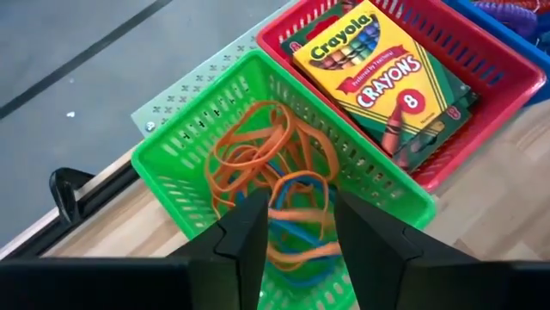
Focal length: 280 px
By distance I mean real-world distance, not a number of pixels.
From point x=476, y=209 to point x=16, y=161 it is 204.1 cm.
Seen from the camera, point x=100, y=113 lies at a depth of 154.6 cm.
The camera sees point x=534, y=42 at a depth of 19.5 cm.
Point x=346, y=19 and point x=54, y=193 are 38.6 cm apart.
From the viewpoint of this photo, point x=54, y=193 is 34.4 cm away.
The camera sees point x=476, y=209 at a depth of 32.4 cm.
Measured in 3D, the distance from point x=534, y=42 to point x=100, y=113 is 179.3 cm.
